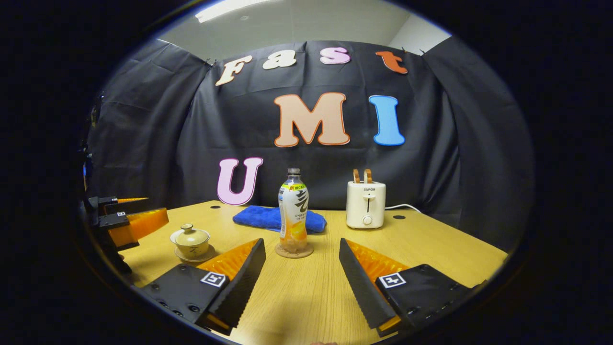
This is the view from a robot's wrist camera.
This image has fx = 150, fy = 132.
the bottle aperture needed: 5.4 cm.
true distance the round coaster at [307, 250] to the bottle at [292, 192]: 16.4 cm.
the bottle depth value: 29.0 cm.
